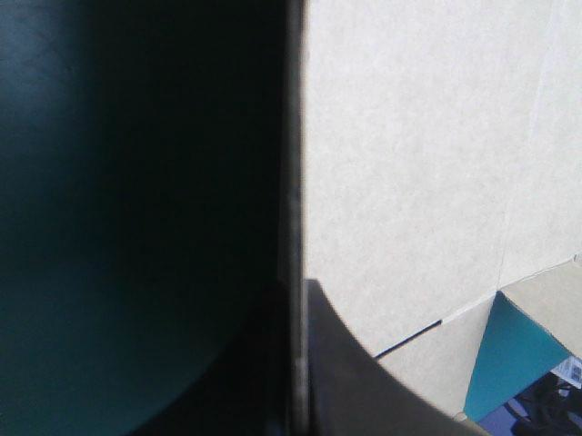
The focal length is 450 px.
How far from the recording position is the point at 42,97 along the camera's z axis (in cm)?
11.5

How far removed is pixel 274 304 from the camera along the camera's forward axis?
0.329 ft

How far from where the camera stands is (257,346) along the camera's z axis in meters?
0.084

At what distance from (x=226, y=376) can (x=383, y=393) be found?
2.5 centimetres

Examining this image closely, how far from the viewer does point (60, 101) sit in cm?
11.8

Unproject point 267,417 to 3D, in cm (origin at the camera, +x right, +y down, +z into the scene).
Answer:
(-0.3, 3.1, 6.2)

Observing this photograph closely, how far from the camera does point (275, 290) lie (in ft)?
0.357

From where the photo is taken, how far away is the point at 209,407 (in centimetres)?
6.5

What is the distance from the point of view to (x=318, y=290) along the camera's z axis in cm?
10.9

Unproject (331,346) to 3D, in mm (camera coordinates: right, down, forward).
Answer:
(8, 28, 83)

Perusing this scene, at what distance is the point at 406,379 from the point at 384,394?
23.0cm

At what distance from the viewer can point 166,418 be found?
6.3cm

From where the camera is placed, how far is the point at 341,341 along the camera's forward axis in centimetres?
8.5

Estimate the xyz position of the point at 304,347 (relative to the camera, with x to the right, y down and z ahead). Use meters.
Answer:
(0.003, 0.029, 0.085)

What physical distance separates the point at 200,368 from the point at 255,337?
9.6 cm

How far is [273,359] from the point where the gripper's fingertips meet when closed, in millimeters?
41

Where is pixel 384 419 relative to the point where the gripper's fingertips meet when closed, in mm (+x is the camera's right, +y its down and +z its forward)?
(11, -1, -59)

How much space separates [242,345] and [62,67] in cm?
8.4

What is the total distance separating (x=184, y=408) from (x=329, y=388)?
0.072 feet
